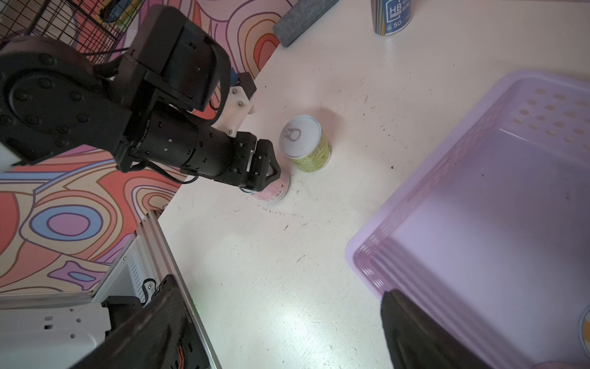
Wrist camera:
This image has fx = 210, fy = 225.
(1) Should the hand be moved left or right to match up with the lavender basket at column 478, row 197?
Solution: right
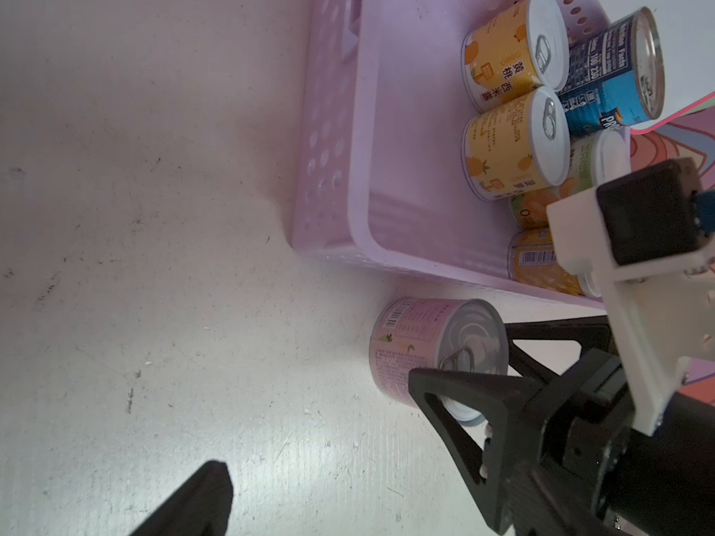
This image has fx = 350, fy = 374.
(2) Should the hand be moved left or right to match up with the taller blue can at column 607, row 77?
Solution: right
